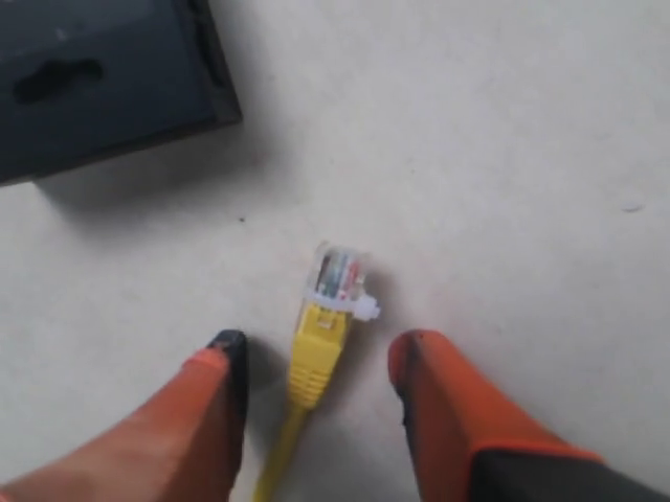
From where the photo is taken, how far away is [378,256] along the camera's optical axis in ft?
0.393

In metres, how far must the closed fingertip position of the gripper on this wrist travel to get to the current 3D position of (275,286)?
0.023

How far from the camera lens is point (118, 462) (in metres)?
0.066

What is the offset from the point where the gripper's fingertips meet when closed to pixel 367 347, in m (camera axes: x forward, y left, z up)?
(0.004, -0.009, 0.003)

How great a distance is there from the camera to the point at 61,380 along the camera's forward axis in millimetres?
129

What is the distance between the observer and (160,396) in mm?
85

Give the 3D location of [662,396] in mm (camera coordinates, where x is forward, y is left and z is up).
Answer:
(124, -78, -40)

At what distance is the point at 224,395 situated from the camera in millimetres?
95

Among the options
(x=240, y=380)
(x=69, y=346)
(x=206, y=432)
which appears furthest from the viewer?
(x=69, y=346)

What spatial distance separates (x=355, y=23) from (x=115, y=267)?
0.257 ft

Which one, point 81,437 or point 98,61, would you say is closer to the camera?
point 98,61

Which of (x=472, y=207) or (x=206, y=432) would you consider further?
(x=472, y=207)

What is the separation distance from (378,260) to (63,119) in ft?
0.229

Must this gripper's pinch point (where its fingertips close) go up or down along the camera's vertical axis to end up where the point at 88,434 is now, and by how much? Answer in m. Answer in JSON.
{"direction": "down", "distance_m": 0.020}

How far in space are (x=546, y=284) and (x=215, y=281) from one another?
7.7 centimetres

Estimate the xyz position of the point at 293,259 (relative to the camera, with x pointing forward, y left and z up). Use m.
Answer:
(0.121, 0.009, -0.007)

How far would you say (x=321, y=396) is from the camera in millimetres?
127

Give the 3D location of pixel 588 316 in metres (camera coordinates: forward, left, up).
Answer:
(0.120, -0.059, -0.020)

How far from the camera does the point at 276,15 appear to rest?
11.1 centimetres

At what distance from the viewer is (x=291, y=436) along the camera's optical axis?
0.406 feet

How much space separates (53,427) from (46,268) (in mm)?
42

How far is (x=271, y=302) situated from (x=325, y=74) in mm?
54

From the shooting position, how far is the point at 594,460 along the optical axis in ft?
0.232

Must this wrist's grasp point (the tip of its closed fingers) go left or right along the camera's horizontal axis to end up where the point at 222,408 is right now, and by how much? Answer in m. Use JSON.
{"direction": "left", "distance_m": 0.020}

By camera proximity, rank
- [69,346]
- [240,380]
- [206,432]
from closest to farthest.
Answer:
[206,432], [240,380], [69,346]

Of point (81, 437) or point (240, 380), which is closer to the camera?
point (240, 380)

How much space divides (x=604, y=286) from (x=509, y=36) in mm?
60
